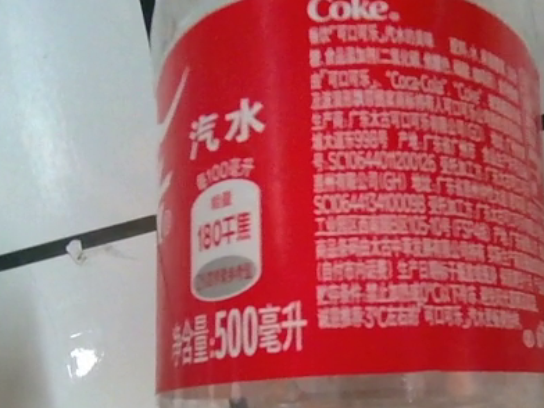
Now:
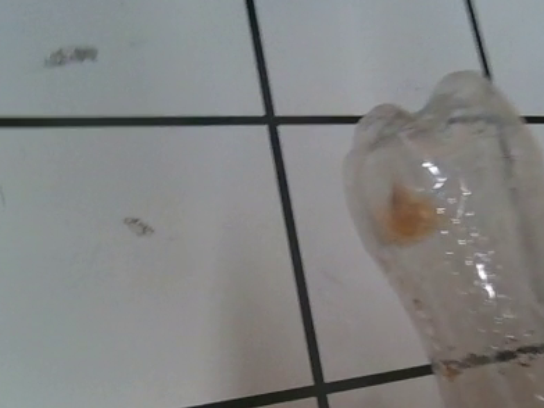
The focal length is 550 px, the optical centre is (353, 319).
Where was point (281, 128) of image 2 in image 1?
out of view
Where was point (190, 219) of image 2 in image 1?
hidden
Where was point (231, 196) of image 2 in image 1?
out of view
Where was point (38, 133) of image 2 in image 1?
hidden
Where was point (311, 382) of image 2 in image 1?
out of view
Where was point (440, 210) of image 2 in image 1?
out of view
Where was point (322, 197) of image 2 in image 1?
out of view
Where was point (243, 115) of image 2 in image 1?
out of view
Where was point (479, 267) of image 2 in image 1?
out of view
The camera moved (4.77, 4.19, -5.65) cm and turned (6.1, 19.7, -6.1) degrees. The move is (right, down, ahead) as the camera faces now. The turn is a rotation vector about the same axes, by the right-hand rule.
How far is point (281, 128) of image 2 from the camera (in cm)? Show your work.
Same point in image 1: out of view, so can't triangulate
Depth by eye ≈ 20.1 cm
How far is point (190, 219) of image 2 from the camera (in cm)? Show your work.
Same point in image 1: hidden, so can't triangulate
Depth by eye ≈ 18.3 cm
